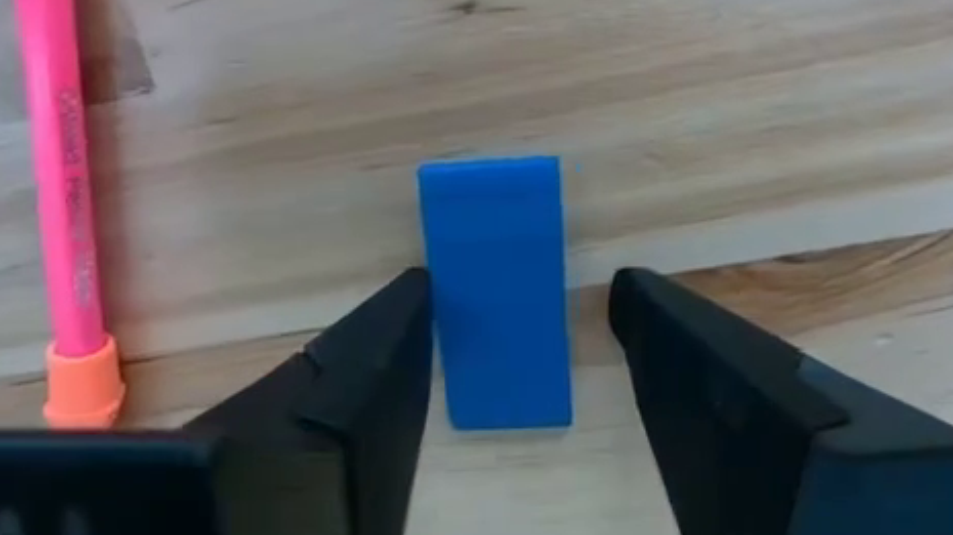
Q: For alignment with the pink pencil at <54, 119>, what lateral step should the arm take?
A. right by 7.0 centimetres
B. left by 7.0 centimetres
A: B. left by 7.0 centimetres
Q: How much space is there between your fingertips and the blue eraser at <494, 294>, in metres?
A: 0.017 metres
